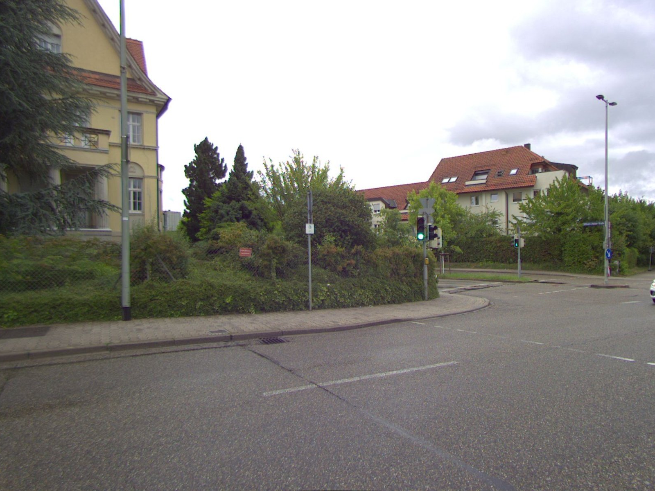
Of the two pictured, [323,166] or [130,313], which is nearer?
[130,313]

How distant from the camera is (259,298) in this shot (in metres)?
10.00

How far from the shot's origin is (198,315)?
903cm

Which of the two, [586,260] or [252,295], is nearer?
[252,295]

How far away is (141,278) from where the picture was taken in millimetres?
8865

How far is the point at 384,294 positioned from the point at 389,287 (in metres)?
0.43

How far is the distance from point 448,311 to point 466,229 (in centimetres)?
3326

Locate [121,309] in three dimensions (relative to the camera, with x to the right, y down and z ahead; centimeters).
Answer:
(-427, 128, 848)

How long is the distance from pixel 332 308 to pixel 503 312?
4.77m

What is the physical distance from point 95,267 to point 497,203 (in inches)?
1774

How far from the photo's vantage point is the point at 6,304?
768 cm

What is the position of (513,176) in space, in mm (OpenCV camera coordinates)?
(21413, -7639, 46003)

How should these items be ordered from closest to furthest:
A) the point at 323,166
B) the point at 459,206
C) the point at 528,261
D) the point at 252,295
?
the point at 252,295 → the point at 323,166 → the point at 528,261 → the point at 459,206

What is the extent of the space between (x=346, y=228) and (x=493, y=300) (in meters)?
6.06

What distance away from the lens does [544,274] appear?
3018cm

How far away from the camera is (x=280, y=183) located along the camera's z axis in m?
16.7

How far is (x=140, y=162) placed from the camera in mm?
21222

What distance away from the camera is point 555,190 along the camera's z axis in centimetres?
3603

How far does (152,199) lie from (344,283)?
1420cm

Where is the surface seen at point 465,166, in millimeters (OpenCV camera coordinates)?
(18192, -10078, 52854)

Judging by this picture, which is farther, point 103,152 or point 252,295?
point 103,152

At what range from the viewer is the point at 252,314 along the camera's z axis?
31.0ft

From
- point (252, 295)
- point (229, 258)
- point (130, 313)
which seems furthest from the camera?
point (229, 258)
